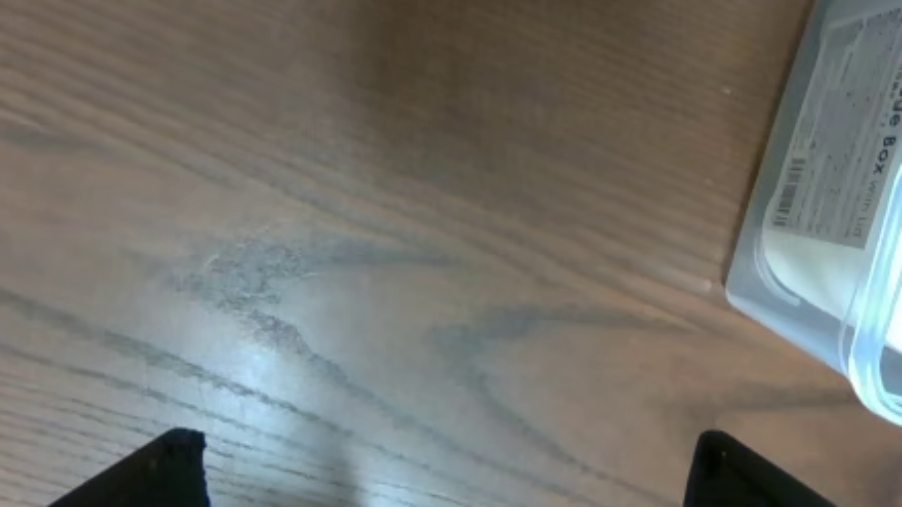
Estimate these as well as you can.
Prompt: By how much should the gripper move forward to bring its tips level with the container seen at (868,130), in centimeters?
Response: about 12.5 cm

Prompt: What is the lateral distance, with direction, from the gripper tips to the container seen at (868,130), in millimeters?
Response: 129 mm to the right

